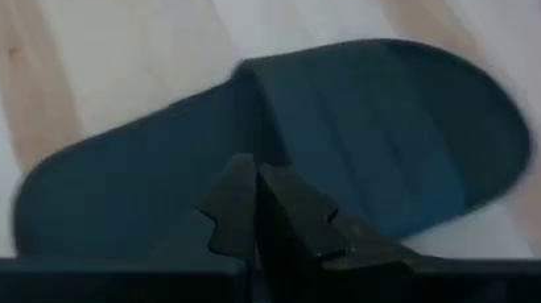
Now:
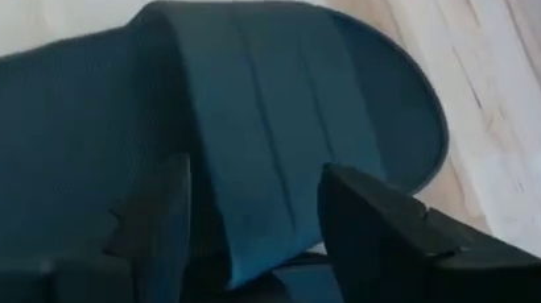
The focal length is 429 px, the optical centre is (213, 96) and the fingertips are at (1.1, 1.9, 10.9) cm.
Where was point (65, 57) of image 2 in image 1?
[187, 110]
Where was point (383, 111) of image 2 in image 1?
[460, 121]
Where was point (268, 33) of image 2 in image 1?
[333, 69]
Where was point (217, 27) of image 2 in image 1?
[293, 74]
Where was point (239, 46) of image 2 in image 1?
[310, 83]
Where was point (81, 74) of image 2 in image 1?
[198, 121]
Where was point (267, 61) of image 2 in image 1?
[334, 91]
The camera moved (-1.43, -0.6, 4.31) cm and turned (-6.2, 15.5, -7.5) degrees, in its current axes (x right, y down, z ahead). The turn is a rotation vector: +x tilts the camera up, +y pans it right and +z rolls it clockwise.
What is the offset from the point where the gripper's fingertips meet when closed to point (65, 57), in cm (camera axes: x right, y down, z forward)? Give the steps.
Match in image 1: (187, 110)
Lens distortion: small
Without the rotation = (187, 110) rotated by (6.2, -15.5, 7.5) degrees = (67, 51)
Disparity in y = 51 - 57 = -6 px, too small to triangulate
Depth by eye ≈ 14.9 cm
Right of the camera = (x - centre x) * depth / focal length = (65 - 213) * 14.9 / 429 = -5.1 cm
Down from the camera = (y - centre y) * depth / focal length = (57 - 96) * 14.9 / 429 = -1.4 cm
From the fingertips = (right, down, depth) - fingertips = (-5.1, -1.4, 14.9) - (1.1, 1.9, 10.9) = (-6.2, -3.3, 4.0) cm
Is that point where the fingertips would close? no
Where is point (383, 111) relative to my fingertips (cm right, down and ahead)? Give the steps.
Match in image 1: (460, 121)
Lens distortion: small
Without the rotation = (460, 121) rotated by (6.2, -15.5, 7.5) degrees = (321, 96)
Disparity in x = 321 - 383 = -62 px
Pixels from centre = 321 - 213 = 108 px
Depth = (focal length * move right - pixels from centre * move ahead) / disparity = (429 * (-1.43) - 108 * 4.31) / (-62) = (-613.47 - 465.48) / (-62) = -1078.95 / (-62) = 17.4 cm
Right of the camera = (x - centre x) * depth / focal length = (383 - 213) * 17.4 / 429 = 6.9 cm
Down from the camera = (y - centre y) * depth / focal length = (111 - 96) * 17.4 / 429 = 0.6 cm
From the fingertips = (right, down, depth) - fingertips = (6.9, 0.6, 17.4) - (1.1, 1.9, 10.9) = (5.8, -1.3, 6.5) cm
Is that point where the fingertips would close? no
